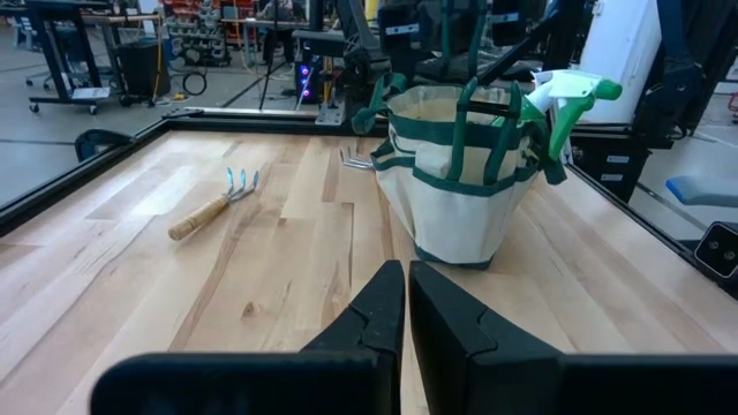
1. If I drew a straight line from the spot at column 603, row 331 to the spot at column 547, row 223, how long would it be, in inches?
6.8 inches
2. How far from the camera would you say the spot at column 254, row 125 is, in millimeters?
700 millimeters
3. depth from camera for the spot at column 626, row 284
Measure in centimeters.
37.9 centimeters
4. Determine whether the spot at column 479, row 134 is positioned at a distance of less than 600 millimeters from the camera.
yes
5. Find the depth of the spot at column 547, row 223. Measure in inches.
18.5 inches
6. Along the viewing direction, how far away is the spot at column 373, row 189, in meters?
0.523 meters
